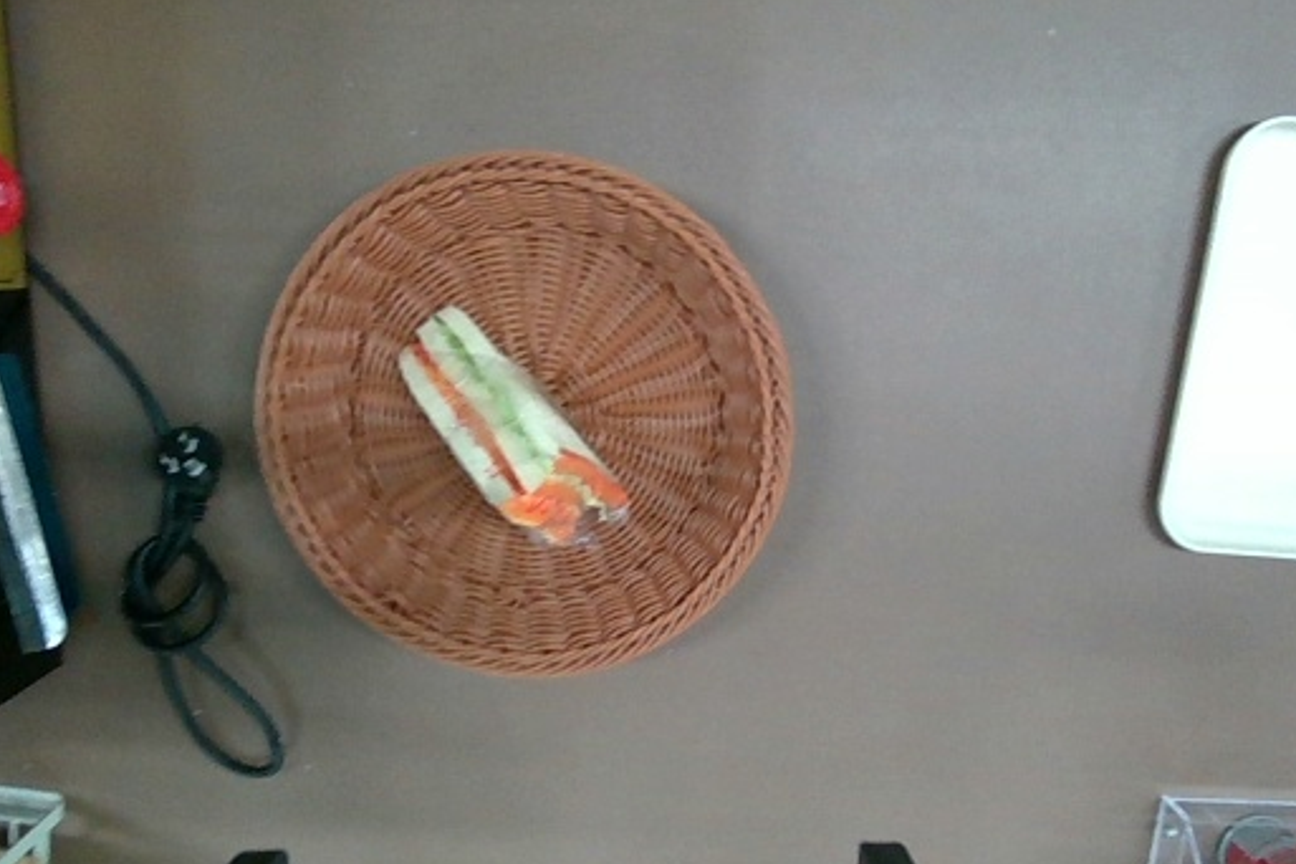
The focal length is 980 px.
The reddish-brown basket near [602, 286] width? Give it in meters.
Around 0.298 meters across.
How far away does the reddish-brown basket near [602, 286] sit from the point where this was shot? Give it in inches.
The camera is 22.2 inches from the reddish-brown basket near [602, 286].
